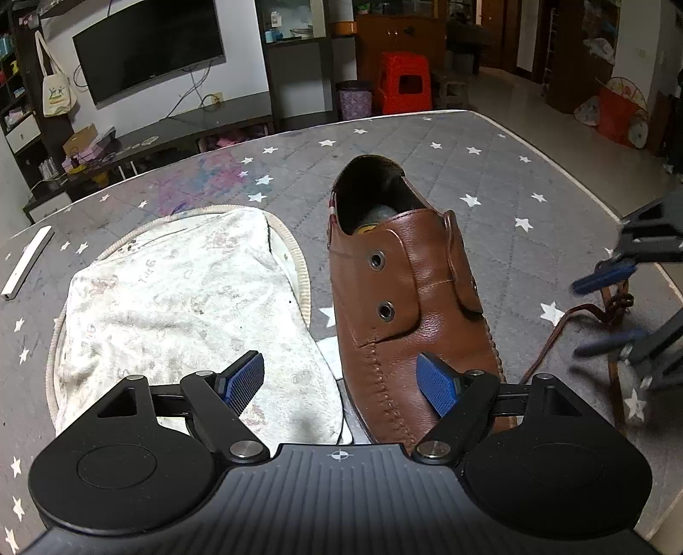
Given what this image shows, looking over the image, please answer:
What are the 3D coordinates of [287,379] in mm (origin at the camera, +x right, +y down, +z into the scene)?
(-37, 69, 214)

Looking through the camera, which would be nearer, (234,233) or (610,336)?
(610,336)

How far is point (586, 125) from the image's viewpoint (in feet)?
7.235

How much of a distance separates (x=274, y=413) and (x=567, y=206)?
1.353 feet

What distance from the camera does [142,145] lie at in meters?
1.554

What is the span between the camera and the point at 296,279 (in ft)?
0.919

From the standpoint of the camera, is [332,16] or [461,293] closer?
[461,293]

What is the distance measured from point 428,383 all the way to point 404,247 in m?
0.077

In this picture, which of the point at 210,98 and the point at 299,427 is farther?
the point at 210,98

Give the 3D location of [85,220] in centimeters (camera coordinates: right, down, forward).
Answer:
(-42.1, -9.9, 39.3)

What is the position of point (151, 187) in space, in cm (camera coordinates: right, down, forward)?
(-30.0, -14.8, 42.5)

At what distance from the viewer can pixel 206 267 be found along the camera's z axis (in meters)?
0.297

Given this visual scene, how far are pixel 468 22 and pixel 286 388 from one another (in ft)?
16.033

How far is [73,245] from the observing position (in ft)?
1.155

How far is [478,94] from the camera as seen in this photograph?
100.01 inches

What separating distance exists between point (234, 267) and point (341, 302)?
13.7cm

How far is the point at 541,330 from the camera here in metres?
0.224

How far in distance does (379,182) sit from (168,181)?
0.355 m

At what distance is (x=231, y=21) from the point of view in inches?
57.15

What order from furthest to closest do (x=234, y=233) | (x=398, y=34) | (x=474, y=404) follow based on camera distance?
(x=398, y=34)
(x=234, y=233)
(x=474, y=404)

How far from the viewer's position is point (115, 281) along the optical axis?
29.5 centimetres

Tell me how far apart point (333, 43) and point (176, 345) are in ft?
7.166

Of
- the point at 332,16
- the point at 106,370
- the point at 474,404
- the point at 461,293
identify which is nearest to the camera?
the point at 474,404
